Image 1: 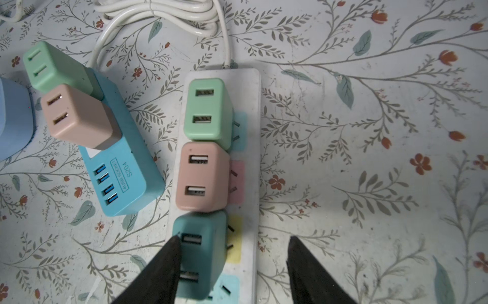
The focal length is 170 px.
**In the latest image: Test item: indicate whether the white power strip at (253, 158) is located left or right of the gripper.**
right

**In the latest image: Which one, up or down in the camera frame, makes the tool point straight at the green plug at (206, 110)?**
up

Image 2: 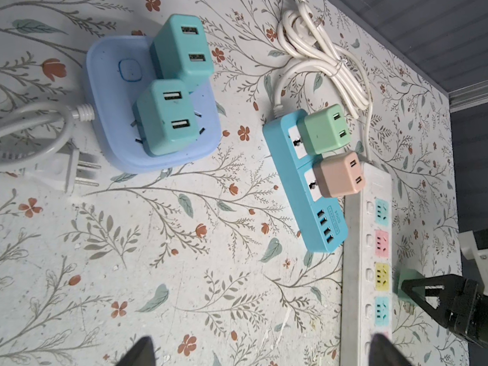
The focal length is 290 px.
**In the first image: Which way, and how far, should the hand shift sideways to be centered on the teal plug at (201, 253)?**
18 millimetres to the left

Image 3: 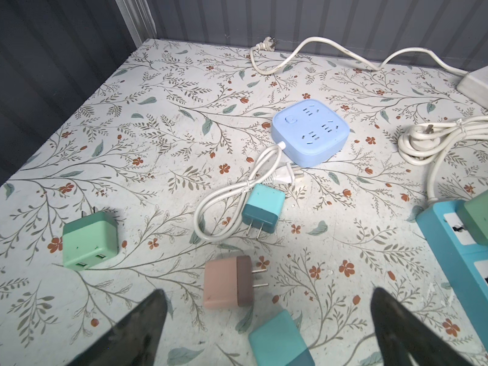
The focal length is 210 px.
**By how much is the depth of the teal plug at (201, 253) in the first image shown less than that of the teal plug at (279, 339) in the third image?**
77 millimetres

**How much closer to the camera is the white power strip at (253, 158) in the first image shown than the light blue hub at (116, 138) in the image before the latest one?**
63 millimetres

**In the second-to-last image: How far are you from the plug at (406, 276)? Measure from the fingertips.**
approximately 446 millimetres

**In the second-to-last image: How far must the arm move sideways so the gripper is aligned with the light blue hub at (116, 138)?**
102 millimetres to the left

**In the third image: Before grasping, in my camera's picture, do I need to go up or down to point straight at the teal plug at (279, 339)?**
down

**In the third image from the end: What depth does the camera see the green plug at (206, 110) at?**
approximately 111 millimetres

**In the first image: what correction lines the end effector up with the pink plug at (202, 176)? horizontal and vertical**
18 millimetres to the left, 27 millimetres up

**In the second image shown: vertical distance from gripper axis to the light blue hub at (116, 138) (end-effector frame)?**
23 millimetres up

